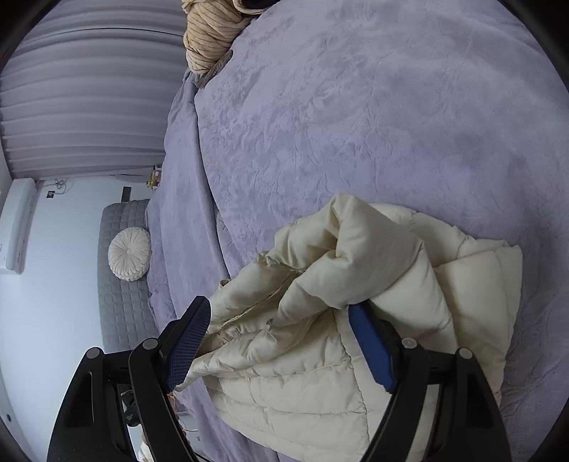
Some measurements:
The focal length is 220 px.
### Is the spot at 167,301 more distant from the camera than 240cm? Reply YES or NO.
NO

